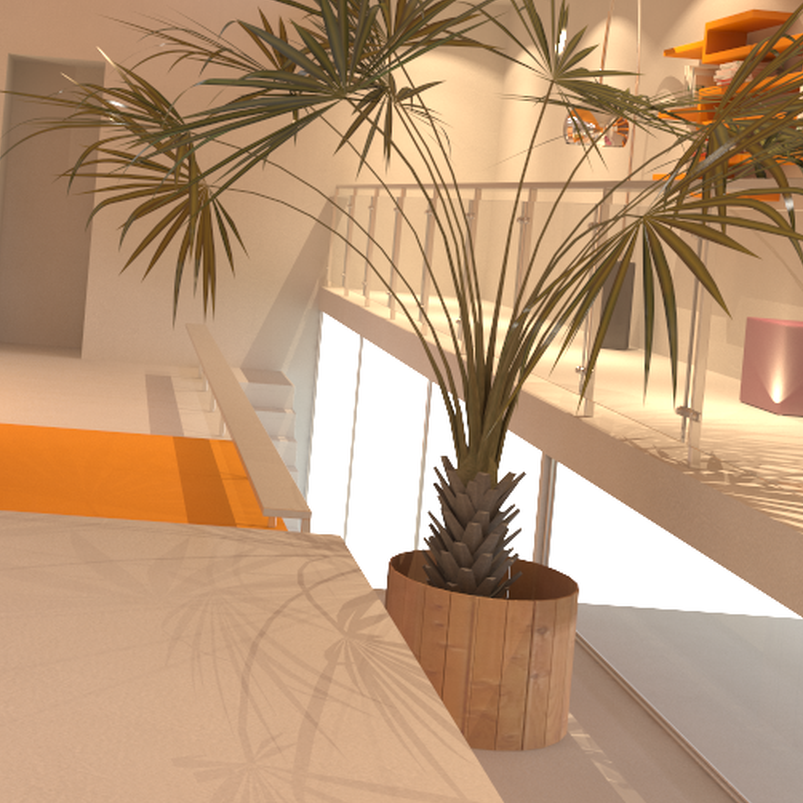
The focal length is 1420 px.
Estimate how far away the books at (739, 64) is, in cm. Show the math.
Opposite edges: (719, 68), (764, 63)
Real size ≈ 23.0 cm
Size in pixels = sqrt((764 - 719)^2 + (68 - 63)^2) = 45 px
Distance from the camera = focal length * real size / size in pixels = 1420 * 23.0 / 45 = 725.8 cm
